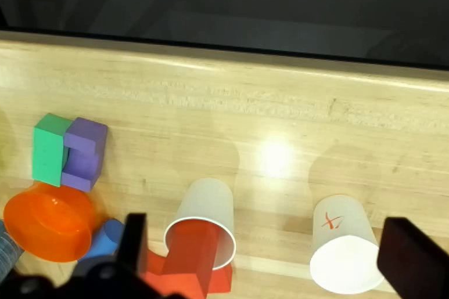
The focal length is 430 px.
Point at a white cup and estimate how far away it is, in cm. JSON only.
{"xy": [345, 272], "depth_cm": 44.9}
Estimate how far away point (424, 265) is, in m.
0.131
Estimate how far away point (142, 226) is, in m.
0.144
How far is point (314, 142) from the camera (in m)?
0.465
